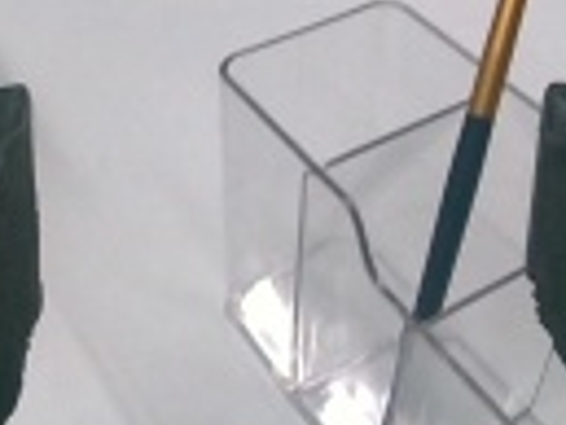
the surface at column 278, row 221 depth estimate:
255 mm.
direct distance the surface at column 278, row 221–the surface at column 366, row 98:
56 mm.
depth of the surface at column 125, row 282:
333 mm.
the surface at column 68, row 286 distance to camera:
329 mm.
extra camera distance the surface at column 366, row 98 compared to the surface at column 340, row 168:
51 mm.
the surface at column 318, row 300 range from camera:
255 mm.
